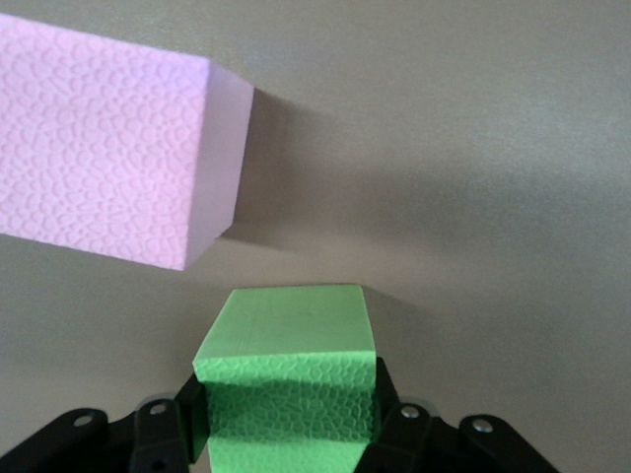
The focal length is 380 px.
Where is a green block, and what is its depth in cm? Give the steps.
Pixel: (283, 364)
Edges: (198, 378), (374, 378)
Apparent size = 374 - 198 = 176 px
True size ≈ 5.9 cm
Distance from the camera = focal length × true size / apparent size = 380 × 5.9 / 176 = 12.7 cm
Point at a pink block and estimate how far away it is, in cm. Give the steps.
Pixel: (123, 133)
Edges: (88, 250), (131, 45)
Apparent size = √((131 - 88)² + (250 - 45)²) = 209 px
True size ≈ 5.9 cm
Distance from the camera = focal length × true size / apparent size = 380 × 5.9 / 209 = 10.7 cm
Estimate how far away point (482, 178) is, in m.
0.17
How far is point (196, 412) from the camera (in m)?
0.12
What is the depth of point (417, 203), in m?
0.17
